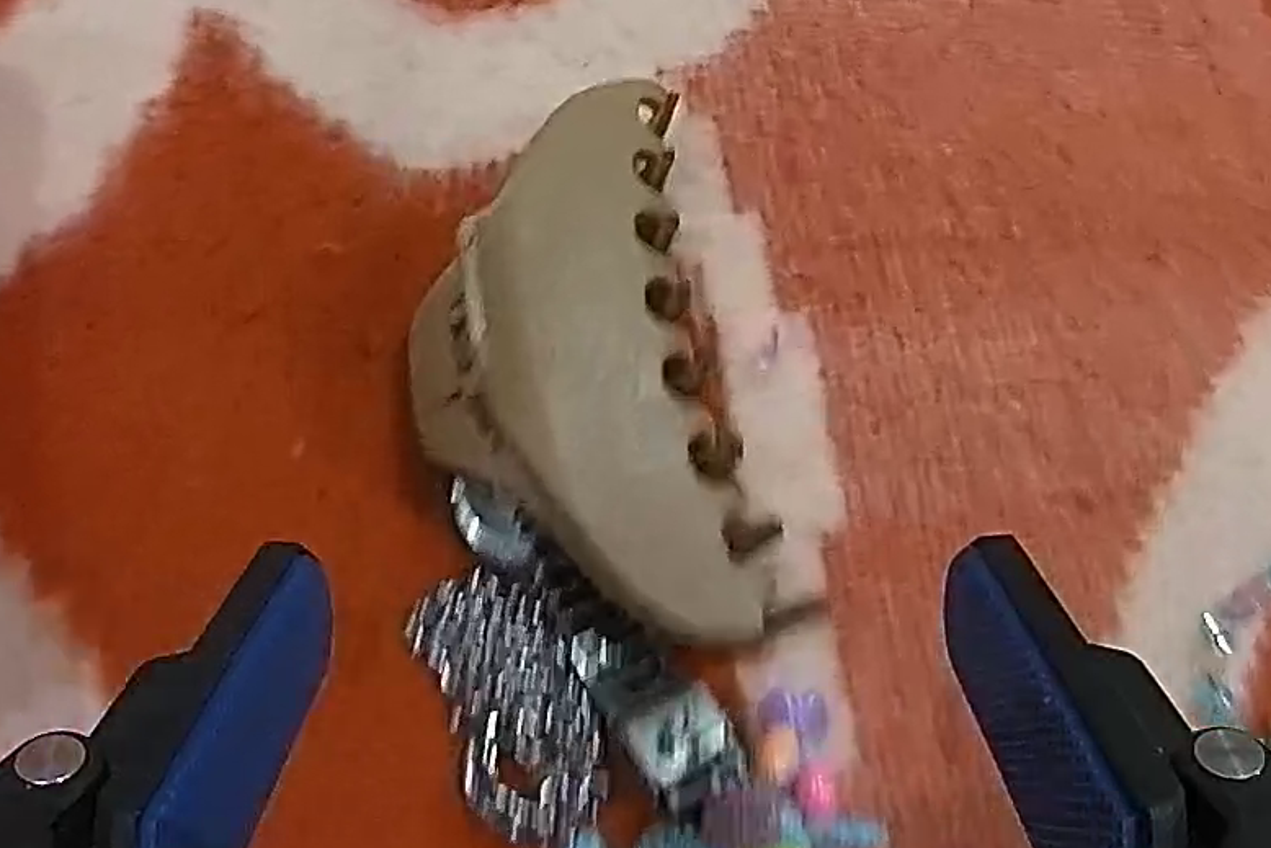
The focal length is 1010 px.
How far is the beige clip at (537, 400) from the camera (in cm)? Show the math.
Real size ≈ 5.5 cm
Edge pixels: (415, 433), (715, 354)
Size in the image = √((715 − 415)² + (433 − 354)²) = 310 px
Depth = focal length × real size ÷ size in the image = 1010 × 5.5 ÷ 310 = 17.9 cm
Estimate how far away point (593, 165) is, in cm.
19.1
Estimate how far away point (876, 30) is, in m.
0.245
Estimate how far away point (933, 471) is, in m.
0.197
